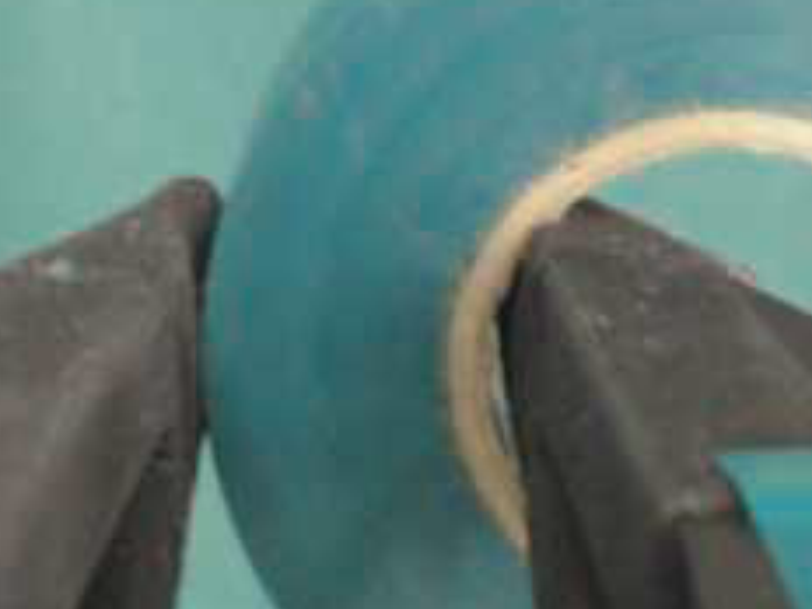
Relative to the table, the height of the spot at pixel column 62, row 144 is 0 mm.
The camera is 284 mm above the table.
